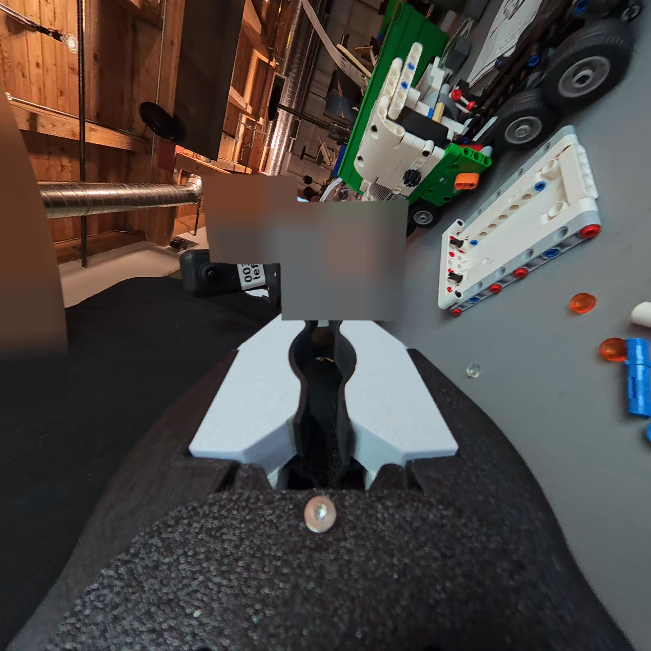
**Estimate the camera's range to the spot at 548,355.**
About 0.12 m from the camera.

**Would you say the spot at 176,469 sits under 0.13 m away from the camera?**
Yes.

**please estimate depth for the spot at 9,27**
Looks like 2.04 m.

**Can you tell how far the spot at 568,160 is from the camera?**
About 0.13 m.

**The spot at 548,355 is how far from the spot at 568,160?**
~0.10 m

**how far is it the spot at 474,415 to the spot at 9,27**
roughly 3.83 m

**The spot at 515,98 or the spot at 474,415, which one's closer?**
The spot at 474,415, by the look of it.

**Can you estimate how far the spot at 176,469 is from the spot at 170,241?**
Around 4.91 m.

